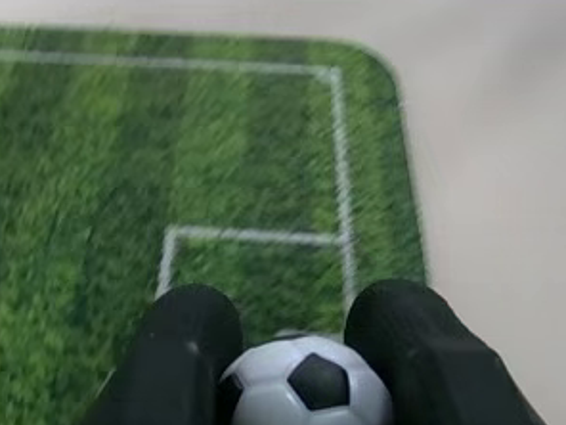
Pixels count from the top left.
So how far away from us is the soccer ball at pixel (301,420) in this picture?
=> 7.5 centimetres.
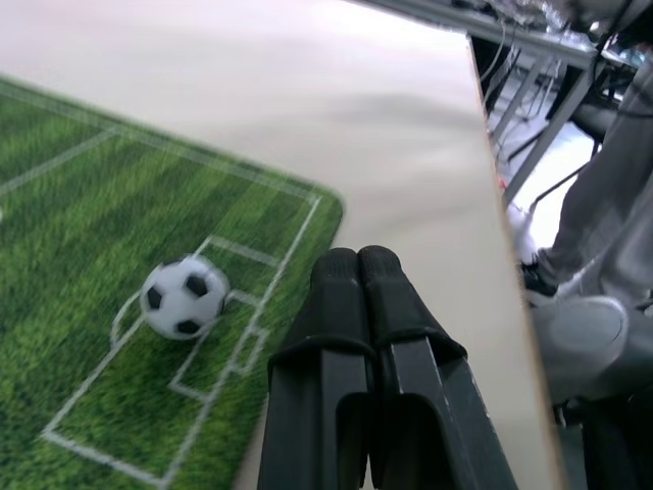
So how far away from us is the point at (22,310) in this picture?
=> 11.9 centimetres.
